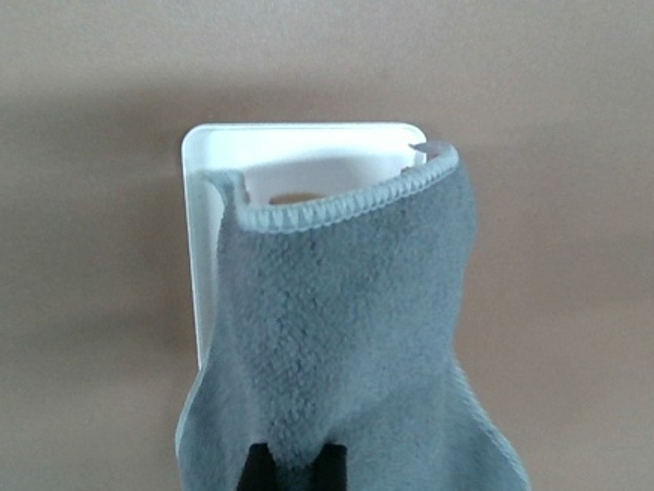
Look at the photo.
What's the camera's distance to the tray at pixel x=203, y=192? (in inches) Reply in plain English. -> The tray at pixel x=203, y=192 lies at roughly 9.7 in from the camera.
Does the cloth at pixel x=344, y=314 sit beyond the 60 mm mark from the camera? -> yes
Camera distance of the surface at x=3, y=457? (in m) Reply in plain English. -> Relative to the camera, the surface at x=3, y=457 sits at a depth of 0.280 m.
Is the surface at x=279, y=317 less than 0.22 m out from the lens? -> yes
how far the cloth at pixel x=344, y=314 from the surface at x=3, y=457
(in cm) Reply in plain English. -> Taking depth into account, the cloth at pixel x=344, y=314 and the surface at x=3, y=457 are 23.1 cm apart.
